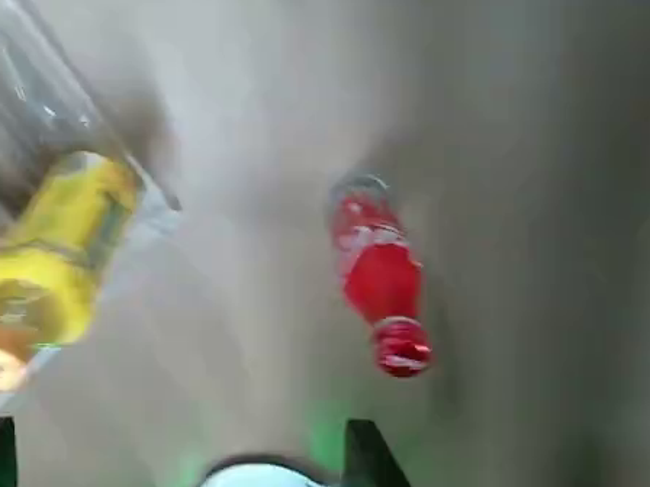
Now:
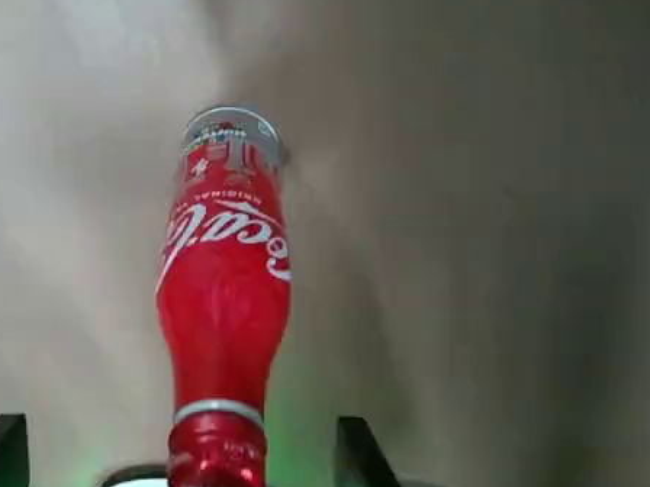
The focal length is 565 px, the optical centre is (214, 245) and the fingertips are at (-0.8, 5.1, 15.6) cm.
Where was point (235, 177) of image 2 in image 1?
[380, 213]
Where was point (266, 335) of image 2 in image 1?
[414, 292]
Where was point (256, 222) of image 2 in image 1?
[399, 236]
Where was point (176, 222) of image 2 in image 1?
[349, 236]
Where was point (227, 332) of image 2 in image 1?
[395, 287]
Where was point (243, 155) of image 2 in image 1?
[380, 202]
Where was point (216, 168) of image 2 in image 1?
[367, 208]
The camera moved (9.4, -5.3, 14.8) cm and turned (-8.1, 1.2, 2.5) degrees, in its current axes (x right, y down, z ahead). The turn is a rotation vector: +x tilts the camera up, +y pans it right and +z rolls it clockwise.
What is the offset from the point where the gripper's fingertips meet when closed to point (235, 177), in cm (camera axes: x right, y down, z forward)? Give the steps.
In image 1: (380, 213)
Lens distortion: small
Without the rotation = (380, 213) rotated by (8.1, -1.2, -2.5) degrees = (367, 125)
Disparity in x = 367 - 235 = 132 px
Pixels from centre = 367 - 214 = 153 px
Depth = (focal length * move right - pixels from centre * move ahead) / disparity = (565 * 9.4 - 153 * 14.8) / 132 = (5311 - 2264.4) / 132 = 3046.6 / 132 = 23.1 cm
Right of the camera = (x - centre x) * depth / focal length = (235 - 214) * 23.1 / 565 = 0.9 cm
Down from the camera = (y - centre y) * depth / focal length = (177 - 245) * 23.1 / 565 = -2.8 cm
Offset = (right, down, depth) - fingertips = (0.9, -2.8, 23.1) - (-0.8, 5.1, 15.6) = (1.7, -7.9, 7.5) cm
Is that point where the fingertips would close? no
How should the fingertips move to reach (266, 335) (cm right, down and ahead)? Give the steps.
In image 1: (414, 292)
Lens distortion: small
Without the rotation = (414, 292) rotated by (8.1, -1.2, -2.5) degrees = (401, 204)
Disparity in x = 401 - 266 = 135 px
Pixels from centre = 401 - 214 = 187 px
Depth = (focal length * move right - pixels from centre * move ahead) / disparity = (565 * 9.4 - 187 * 14.8) / 135 = (5311 - 2767.6) / 135 = 2543.4 / 135 = 18.8 cm
Right of the camera = (x - centre x) * depth / focal length = (266 - 214) * 18.8 / 565 = 1.7 cm
Down from the camera = (y - centre y) * depth / focal length = (335 - 245) * 18.8 / 565 = 3.0 cm
Offset = (right, down, depth) - fingertips = (1.7, 3.0, 18.8) - (-0.8, 5.1, 15.6) = (2.5, -2.1, 3.2) cm
Is that point where the fingertips would close? no
